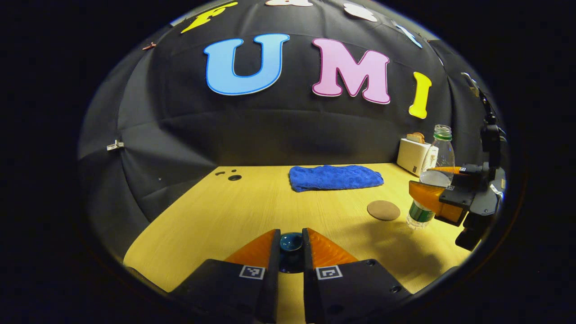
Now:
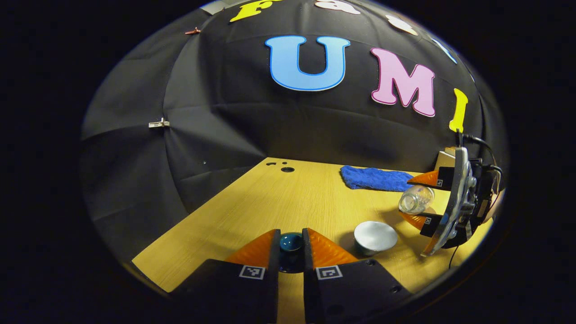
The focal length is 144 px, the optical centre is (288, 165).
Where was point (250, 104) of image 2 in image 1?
[192, 115]
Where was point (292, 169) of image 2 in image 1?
[240, 176]
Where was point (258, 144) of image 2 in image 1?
[207, 155]
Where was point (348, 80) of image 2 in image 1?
[287, 76]
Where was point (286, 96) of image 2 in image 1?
[224, 102]
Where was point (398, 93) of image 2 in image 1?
[343, 83]
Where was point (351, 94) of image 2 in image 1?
[291, 91]
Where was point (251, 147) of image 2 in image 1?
[201, 159]
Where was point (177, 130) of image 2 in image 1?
[131, 150]
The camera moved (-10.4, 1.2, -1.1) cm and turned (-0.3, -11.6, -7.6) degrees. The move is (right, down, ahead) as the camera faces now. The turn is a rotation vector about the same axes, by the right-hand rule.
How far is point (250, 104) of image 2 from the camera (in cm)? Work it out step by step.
In image 1: (192, 115)
Lens distortion: too large to triangulate
Depth ≈ 56.4 cm
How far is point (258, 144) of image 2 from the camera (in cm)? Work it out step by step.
In image 1: (207, 155)
Lens distortion: too large to triangulate
Depth ≈ 66.2 cm
